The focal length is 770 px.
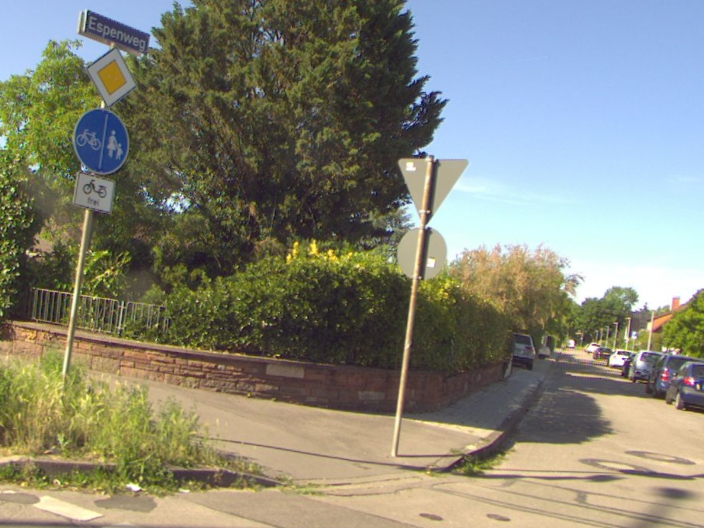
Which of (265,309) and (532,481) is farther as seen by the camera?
(265,309)

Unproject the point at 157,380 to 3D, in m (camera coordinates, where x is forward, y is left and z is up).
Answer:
(10.07, 2.64, -1.52)

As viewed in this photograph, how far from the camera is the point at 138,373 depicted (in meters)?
10.1

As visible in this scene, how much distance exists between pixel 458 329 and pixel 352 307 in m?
3.23

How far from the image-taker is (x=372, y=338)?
11246 mm

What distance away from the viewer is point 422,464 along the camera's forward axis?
874 centimetres

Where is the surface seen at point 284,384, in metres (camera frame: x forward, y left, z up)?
(10.43, 0.93, -1.60)

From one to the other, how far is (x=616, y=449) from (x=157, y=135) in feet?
66.3

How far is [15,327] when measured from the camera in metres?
10.7

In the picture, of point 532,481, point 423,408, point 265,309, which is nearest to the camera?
point 532,481

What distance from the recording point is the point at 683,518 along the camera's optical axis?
8.05m

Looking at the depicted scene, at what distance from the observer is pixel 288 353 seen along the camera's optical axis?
10.8m

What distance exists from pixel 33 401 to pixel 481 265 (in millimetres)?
38713

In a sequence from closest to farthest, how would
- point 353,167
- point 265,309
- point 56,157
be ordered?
point 265,309, point 353,167, point 56,157

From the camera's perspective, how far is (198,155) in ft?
83.2

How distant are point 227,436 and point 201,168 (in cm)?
1947

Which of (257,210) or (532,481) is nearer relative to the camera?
(532,481)

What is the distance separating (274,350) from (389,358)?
189cm

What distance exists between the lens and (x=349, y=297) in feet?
37.1

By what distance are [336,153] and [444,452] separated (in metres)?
16.0

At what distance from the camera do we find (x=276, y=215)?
26.1m

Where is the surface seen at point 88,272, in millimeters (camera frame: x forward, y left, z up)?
(10765, 3859, -108)
